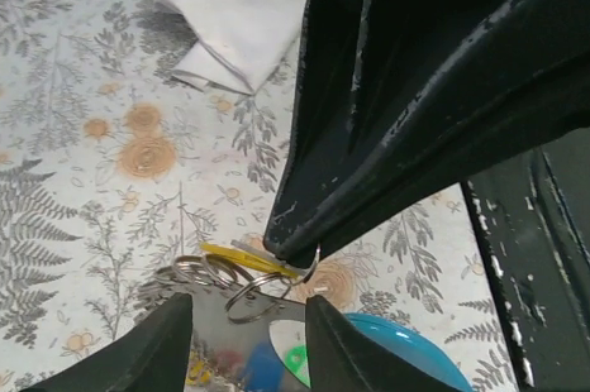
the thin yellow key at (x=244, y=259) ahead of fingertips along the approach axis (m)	0.007
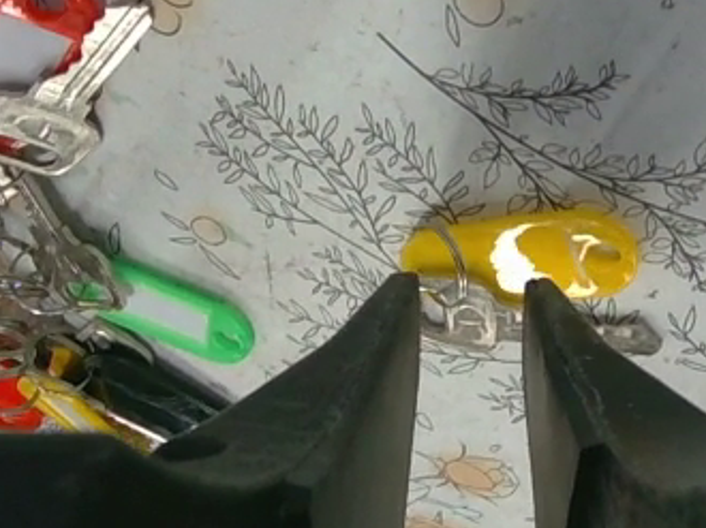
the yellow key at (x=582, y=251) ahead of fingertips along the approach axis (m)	0.011
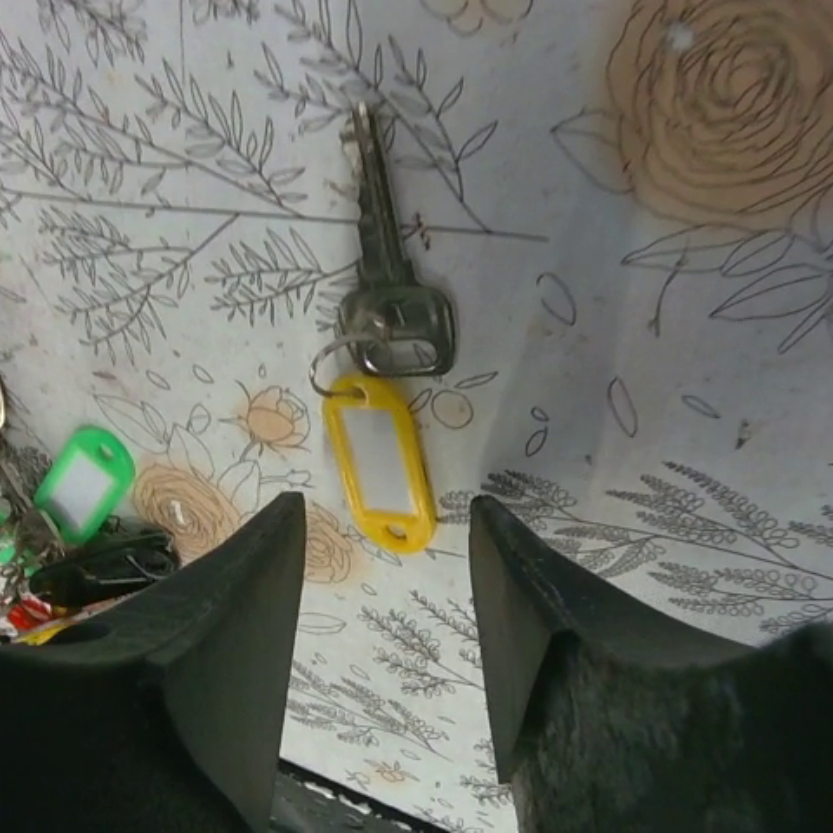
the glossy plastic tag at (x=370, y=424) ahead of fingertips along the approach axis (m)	0.018
